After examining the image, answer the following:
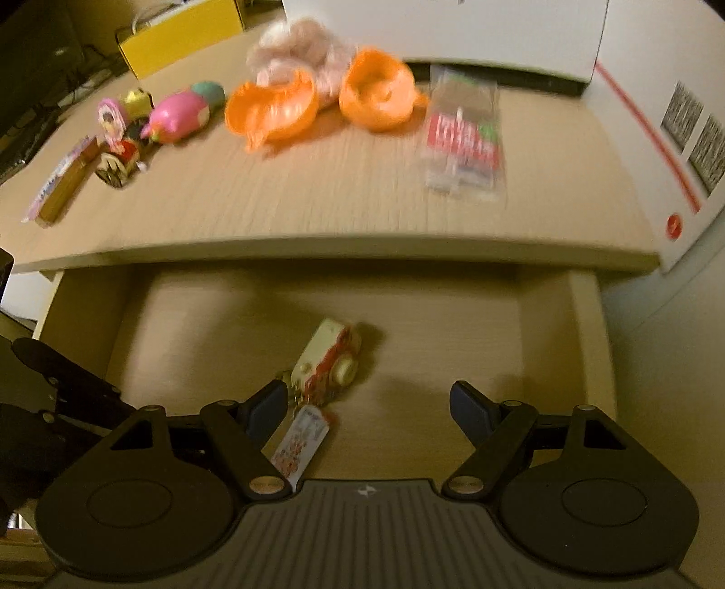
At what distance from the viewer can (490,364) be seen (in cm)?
22.8

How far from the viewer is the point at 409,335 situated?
24.4 cm

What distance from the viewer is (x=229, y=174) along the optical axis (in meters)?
0.175

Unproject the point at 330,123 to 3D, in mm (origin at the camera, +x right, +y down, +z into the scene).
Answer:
(-24, -109, 183)

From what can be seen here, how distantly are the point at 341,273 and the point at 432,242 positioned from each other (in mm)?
144

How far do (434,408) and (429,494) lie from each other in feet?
0.570

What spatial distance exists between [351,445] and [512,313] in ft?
0.501

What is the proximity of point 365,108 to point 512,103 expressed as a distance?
105mm

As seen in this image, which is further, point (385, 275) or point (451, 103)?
point (385, 275)

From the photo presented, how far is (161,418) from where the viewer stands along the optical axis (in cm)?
7.3

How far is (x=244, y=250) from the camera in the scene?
0.158m

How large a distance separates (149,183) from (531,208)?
239mm

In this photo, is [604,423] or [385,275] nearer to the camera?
[604,423]

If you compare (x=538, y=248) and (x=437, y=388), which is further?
(x=437, y=388)

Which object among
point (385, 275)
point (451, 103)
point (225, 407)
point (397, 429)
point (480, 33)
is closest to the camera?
point (225, 407)

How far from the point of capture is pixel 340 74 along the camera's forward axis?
0.500ft

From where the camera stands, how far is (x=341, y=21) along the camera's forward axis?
0.126 metres

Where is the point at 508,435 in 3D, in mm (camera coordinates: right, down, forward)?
(33, 32, 71)

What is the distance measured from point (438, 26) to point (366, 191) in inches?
3.85

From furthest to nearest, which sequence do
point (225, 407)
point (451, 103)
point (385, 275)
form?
point (385, 275)
point (451, 103)
point (225, 407)

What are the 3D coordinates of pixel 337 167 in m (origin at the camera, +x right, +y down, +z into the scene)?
(-0.016, -0.071, 0.165)

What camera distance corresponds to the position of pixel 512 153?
0.157 meters

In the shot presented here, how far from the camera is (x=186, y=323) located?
27.0 cm
